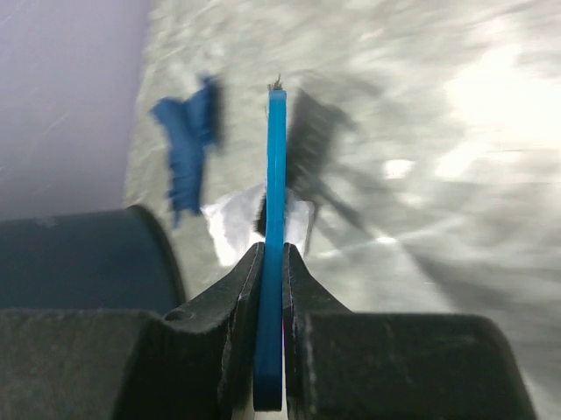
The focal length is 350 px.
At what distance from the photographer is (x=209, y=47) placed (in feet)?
0.899

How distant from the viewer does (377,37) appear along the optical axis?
6.48 inches

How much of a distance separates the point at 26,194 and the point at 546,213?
501mm

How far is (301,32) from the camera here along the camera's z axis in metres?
0.201

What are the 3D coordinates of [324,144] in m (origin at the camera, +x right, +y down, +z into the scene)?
(0.021, -0.036, 0.194)

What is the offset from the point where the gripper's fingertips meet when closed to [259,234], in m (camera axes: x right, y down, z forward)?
(-0.013, 0.000, 0.091)

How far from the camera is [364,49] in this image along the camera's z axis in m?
0.171

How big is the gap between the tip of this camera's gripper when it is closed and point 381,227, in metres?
0.058

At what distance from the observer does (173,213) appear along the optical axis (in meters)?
0.345

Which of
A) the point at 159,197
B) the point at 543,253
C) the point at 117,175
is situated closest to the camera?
the point at 543,253

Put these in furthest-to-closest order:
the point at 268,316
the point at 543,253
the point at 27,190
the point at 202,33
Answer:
the point at 27,190, the point at 202,33, the point at 543,253, the point at 268,316

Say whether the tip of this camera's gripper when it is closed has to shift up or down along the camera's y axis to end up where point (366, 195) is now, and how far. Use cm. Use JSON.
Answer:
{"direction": "up", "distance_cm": 2.5}

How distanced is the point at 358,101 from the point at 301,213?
7.4cm

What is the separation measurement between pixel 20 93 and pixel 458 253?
1.406 ft

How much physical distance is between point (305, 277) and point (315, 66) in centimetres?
13.7

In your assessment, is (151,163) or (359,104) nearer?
(359,104)

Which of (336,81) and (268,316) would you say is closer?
(268,316)

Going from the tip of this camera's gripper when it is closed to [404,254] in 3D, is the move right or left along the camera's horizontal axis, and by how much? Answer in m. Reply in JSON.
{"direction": "right", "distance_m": 0.061}

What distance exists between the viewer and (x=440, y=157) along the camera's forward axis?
14.8 cm

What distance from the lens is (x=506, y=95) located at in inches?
5.02

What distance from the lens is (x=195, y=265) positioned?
1.055 feet

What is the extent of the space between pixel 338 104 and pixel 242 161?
0.307ft

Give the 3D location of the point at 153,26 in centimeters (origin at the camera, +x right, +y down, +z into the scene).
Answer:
(-13.5, -18.4, 34.7)

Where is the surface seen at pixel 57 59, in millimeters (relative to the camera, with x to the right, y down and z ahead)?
(-238, -155, 355)

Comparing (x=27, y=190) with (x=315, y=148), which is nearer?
(x=315, y=148)

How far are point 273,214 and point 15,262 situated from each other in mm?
264

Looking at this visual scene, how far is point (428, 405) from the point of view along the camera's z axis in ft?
0.101
